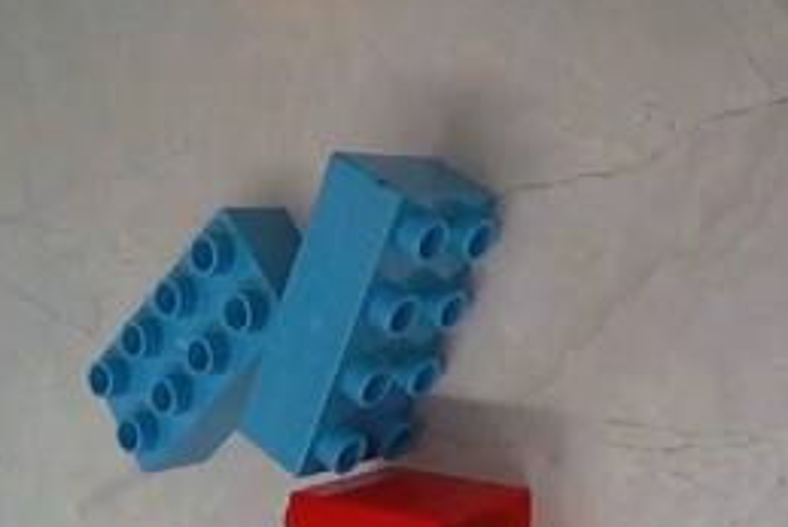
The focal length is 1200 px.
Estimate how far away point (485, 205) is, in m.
0.243
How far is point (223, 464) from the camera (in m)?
0.300
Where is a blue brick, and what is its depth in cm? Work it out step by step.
Position in the image: (400, 226)
Edge pixels: (318, 469), (426, 158)
Size in pixels = sqrt((426 - 318)^2 + (469 - 158)^2) = 329 px
True size ≈ 6.6 cm
Depth = focal length * true size / size in pixels = 1200 * 6.6 / 329 = 24.1 cm
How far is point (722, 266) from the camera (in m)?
0.219
